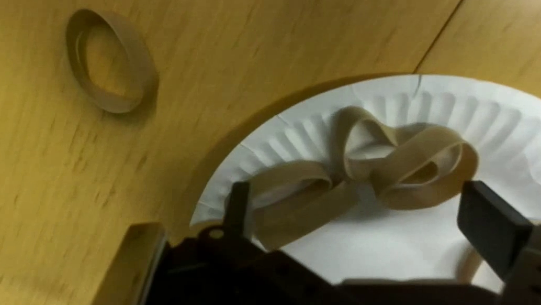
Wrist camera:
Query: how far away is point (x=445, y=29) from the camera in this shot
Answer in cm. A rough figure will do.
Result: 16 centimeters.
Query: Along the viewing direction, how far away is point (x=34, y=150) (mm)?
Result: 222 millimeters.
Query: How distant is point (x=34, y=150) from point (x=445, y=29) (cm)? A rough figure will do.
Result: 22 centimeters.
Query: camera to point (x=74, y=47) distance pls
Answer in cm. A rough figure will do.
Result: 19 centimeters.
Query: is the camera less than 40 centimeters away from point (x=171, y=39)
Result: Yes.
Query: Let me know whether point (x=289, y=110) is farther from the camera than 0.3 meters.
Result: No.
